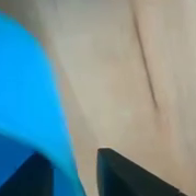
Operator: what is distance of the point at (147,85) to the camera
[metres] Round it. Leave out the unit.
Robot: 0.20
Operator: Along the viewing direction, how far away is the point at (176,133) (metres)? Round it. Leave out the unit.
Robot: 0.23
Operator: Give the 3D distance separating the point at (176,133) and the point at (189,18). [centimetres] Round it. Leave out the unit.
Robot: 7
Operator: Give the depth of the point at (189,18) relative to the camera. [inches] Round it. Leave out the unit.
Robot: 7
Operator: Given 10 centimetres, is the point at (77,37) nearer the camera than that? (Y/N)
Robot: N.
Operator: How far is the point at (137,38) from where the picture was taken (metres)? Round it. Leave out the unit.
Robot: 0.19
